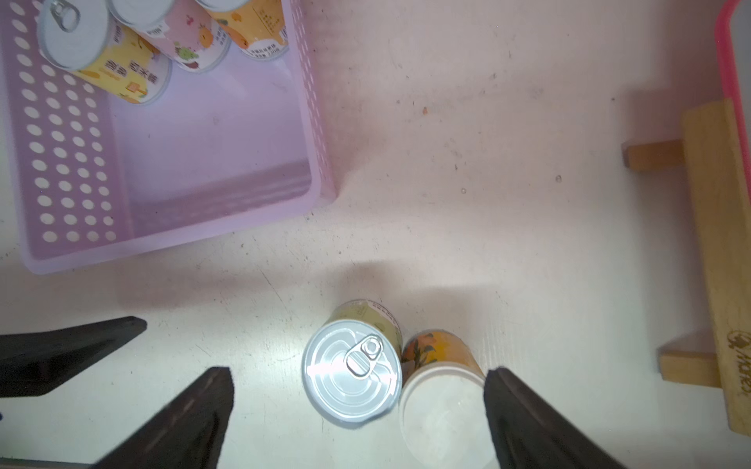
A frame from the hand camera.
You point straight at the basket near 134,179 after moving 25.8 centimeters to the left and 0.8 centimeters up.
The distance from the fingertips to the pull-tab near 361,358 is 10.5 centimeters.
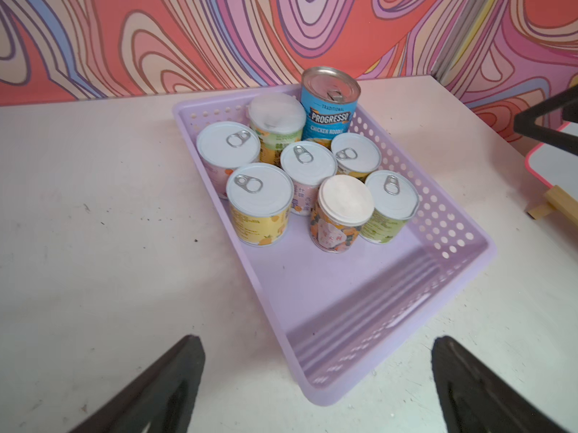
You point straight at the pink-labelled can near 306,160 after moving 1.3 centimeters to the left and 0.2 centimeters up.
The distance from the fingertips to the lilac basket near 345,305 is 19.7 centimeters.
